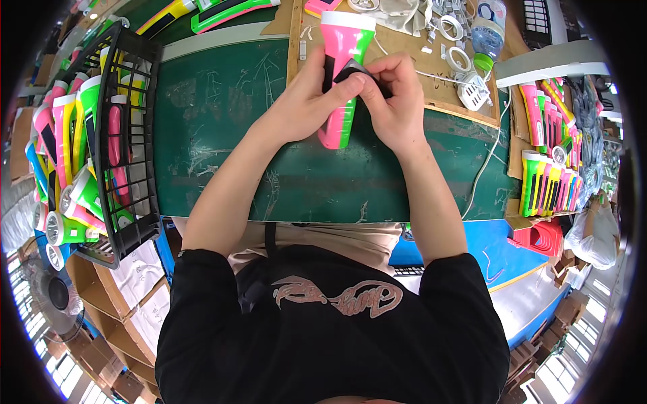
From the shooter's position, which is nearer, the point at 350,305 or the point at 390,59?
the point at 390,59

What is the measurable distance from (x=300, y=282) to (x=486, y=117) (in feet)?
1.40

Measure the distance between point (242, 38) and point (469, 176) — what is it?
0.48 meters

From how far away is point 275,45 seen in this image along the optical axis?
0.25m

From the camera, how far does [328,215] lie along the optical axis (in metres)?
0.32

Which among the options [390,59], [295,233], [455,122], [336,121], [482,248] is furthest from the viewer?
[482,248]

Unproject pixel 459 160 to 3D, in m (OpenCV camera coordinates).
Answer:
(0.257, -0.076, 0.313)

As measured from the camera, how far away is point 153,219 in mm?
293

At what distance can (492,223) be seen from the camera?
3.786ft

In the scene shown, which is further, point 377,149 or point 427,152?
point 377,149

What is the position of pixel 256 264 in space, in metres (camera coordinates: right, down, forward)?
(-0.136, 0.137, 0.418)

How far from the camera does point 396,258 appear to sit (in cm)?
53.8

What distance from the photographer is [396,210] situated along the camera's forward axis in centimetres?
33.5

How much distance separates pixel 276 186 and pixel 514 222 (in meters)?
0.55

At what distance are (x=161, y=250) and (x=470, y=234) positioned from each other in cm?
173.6

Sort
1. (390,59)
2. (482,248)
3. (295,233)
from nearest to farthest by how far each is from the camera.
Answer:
(390,59)
(295,233)
(482,248)

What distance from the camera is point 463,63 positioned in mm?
259

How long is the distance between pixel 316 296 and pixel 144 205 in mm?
328

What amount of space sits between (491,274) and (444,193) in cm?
183.1

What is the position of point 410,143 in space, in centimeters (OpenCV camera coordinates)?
(10.5, -6.6, 21.5)

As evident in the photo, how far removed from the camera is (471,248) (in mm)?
1212

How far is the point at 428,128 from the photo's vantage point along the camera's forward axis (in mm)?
299

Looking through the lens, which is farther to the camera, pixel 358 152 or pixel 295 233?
pixel 295 233
